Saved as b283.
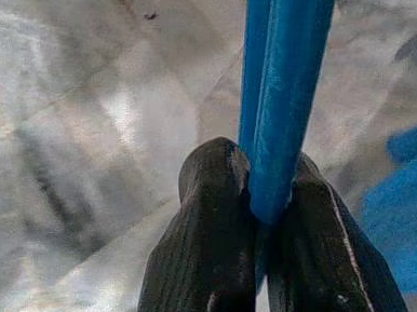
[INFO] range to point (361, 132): 885 mm
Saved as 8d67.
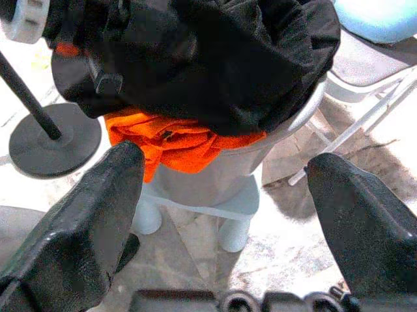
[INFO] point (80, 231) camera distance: 59 mm
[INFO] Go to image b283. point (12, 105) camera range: 785 mm
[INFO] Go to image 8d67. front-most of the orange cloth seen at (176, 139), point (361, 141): the orange cloth seen at (176, 139)
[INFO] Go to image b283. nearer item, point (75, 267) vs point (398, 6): point (75, 267)
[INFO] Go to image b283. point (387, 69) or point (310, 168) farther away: point (387, 69)
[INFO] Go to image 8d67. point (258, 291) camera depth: 732 mm
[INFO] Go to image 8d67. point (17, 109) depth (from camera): 978 mm
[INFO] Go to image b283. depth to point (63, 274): 719 mm
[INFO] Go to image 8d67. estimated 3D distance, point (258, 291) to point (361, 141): 677 mm
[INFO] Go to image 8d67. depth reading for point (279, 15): 325 mm
